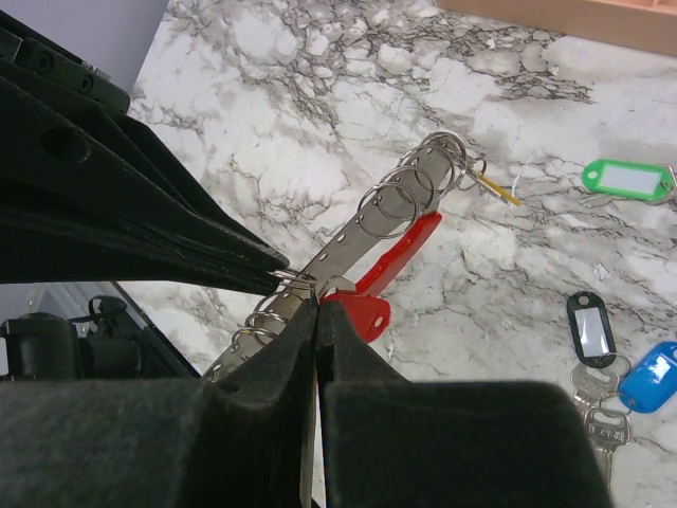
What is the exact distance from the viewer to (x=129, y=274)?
0.380 feet

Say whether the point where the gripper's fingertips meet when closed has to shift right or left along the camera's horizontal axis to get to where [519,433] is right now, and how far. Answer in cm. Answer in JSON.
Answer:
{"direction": "right", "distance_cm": 2.0}

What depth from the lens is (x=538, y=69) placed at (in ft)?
0.992

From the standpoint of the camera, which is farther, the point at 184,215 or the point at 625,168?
the point at 625,168

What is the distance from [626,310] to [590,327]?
0.023 m

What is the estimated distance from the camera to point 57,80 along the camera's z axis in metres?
0.116

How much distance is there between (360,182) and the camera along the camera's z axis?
36.9cm

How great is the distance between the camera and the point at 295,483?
70mm

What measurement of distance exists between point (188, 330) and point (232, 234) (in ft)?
1.194

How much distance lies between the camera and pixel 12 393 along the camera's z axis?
3.4 cm

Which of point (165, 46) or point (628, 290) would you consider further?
point (165, 46)

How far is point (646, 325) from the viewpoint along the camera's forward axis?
9.89 inches

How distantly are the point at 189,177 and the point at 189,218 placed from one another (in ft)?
0.129

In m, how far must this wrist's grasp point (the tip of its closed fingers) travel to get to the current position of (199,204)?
0.058

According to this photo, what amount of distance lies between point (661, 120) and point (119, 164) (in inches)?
12.17

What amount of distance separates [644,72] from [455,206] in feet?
0.482

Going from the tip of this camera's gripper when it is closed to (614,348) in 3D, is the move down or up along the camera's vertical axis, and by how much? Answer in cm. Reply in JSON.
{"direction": "down", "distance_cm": 3.9}

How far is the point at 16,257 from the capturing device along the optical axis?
96 millimetres

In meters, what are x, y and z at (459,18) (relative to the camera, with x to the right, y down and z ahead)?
(0.098, -0.196, 0.340)

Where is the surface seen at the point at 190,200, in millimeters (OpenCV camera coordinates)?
(-54, -20, 150)

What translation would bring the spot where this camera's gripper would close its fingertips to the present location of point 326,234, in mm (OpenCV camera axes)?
(-6, -38, 231)

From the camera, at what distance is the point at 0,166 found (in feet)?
0.281

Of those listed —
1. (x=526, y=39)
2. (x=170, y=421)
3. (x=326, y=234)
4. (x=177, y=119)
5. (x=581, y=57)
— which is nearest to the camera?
(x=170, y=421)

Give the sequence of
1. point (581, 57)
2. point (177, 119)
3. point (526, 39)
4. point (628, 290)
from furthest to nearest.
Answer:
point (177, 119), point (526, 39), point (581, 57), point (628, 290)

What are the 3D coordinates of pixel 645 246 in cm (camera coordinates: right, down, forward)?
(19.0, -0.6, 25.6)

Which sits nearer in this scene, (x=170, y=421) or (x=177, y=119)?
(x=170, y=421)

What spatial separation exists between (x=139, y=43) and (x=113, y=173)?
2.026 ft
